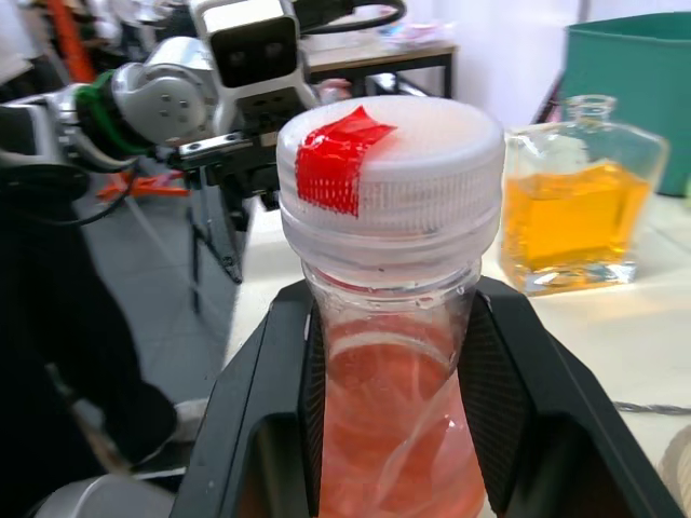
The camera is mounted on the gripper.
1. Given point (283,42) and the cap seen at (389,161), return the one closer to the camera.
cap seen at (389,161)
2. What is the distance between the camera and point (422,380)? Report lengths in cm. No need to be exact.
8
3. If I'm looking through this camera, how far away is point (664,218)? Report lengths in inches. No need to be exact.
16
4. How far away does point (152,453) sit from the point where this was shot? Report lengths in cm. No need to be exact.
91
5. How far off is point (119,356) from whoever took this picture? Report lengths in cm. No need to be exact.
87
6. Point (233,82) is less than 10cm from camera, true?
no
